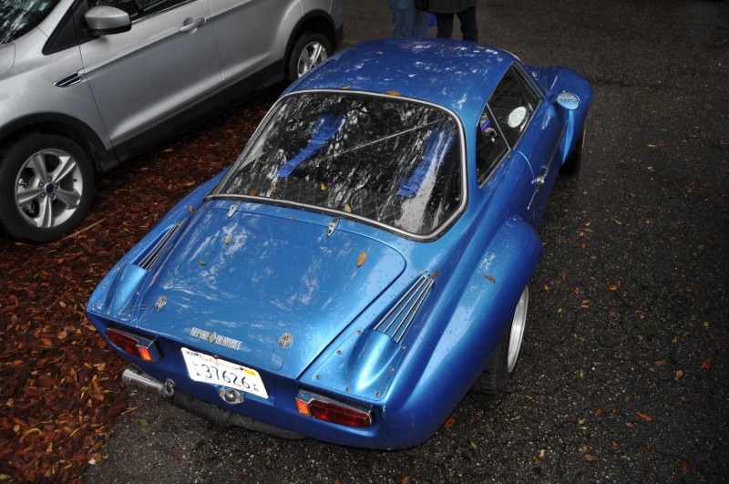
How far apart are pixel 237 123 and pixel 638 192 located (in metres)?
3.68

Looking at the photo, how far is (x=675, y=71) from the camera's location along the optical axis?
6.66 m

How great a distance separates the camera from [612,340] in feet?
11.4

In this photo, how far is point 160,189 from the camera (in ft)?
16.7

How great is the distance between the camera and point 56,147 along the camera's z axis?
4.31m

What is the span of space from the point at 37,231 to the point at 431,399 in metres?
3.29

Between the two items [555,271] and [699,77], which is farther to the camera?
[699,77]

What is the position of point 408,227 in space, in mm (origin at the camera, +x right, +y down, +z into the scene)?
(200, -66, 2807)

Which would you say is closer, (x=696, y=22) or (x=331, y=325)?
(x=331, y=325)

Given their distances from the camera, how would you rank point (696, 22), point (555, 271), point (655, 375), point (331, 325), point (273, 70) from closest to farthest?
point (331, 325)
point (655, 375)
point (555, 271)
point (273, 70)
point (696, 22)

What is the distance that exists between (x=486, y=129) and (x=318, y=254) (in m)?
1.17

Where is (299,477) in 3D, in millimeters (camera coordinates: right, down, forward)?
(-306, 1104, 2906)

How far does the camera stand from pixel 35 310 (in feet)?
13.0

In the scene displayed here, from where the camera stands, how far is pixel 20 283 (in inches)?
164

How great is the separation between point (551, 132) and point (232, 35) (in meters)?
2.88

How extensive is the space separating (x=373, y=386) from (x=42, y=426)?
2.00 meters

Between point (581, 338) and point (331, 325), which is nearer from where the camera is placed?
point (331, 325)

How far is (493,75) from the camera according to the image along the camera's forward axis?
3518 mm

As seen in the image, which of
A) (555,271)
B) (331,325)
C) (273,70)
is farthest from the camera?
(273,70)

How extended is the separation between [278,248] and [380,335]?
2.25 ft

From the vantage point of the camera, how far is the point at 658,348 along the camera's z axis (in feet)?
11.1

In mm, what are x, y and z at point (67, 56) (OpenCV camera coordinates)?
(-2051, -1279, 4281)

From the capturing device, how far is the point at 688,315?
3.60 metres
